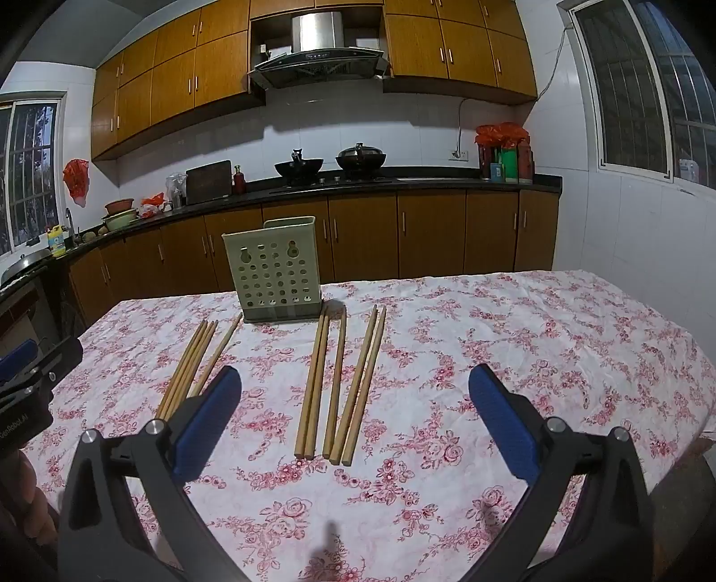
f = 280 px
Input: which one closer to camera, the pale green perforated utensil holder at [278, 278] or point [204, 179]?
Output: pale green perforated utensil holder at [278, 278]
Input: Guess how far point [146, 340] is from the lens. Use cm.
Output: 36.7
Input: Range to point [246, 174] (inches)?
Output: 74.4
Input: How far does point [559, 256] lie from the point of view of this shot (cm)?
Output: 156.4
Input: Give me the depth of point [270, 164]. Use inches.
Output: 73.8
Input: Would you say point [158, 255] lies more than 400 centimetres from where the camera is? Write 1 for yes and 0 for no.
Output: 0
